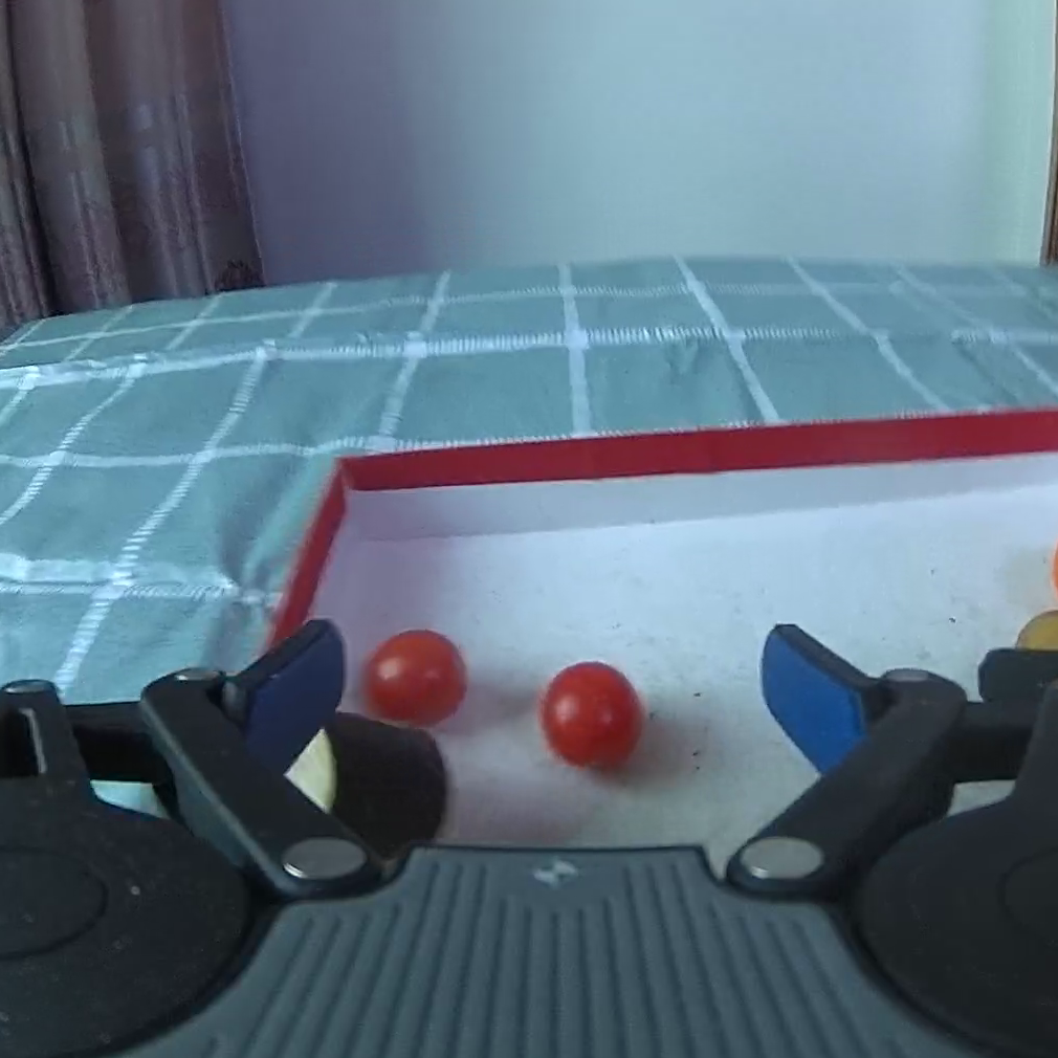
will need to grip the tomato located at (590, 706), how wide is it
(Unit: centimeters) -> 2.6cm
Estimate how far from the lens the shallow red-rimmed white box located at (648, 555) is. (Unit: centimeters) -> 26.8cm
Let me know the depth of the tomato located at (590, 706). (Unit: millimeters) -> 184mm
